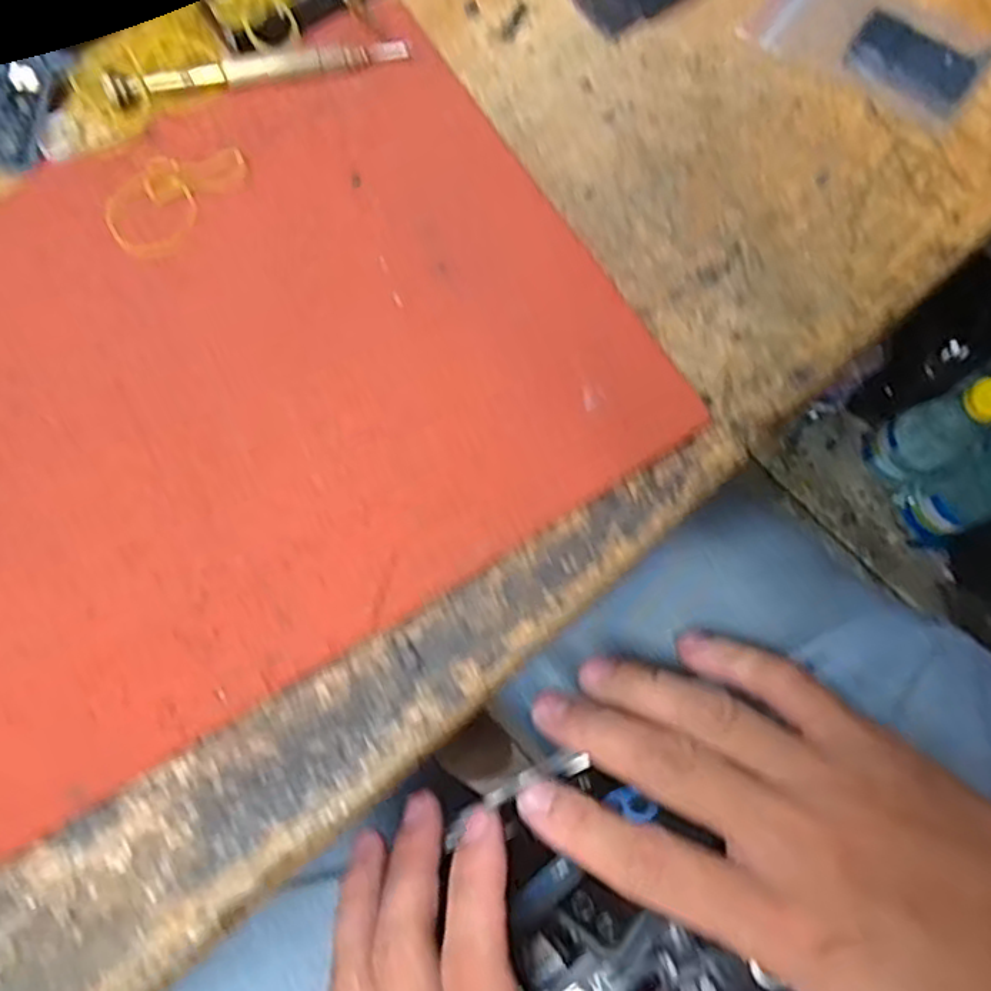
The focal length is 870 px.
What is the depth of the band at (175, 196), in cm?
29.3
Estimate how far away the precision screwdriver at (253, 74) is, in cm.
30.2
